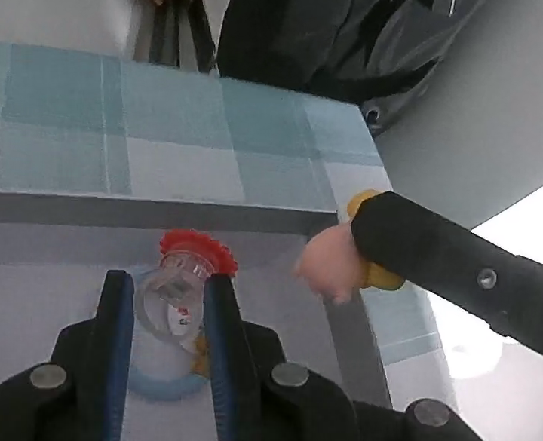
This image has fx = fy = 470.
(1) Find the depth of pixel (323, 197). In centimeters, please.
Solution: 31.4 centimeters.
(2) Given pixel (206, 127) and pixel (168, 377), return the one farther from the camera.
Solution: Pixel (206, 127).
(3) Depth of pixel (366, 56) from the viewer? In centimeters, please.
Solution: 41.3 centimeters.
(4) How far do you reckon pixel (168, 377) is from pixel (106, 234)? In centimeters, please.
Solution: 6.9 centimeters.
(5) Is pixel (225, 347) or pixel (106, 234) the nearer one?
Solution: Pixel (225, 347).
